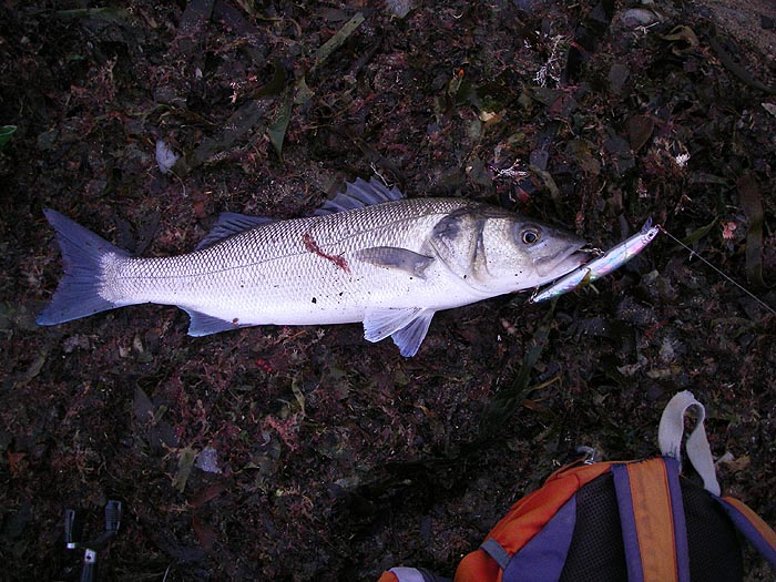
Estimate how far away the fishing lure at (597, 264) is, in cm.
84.6
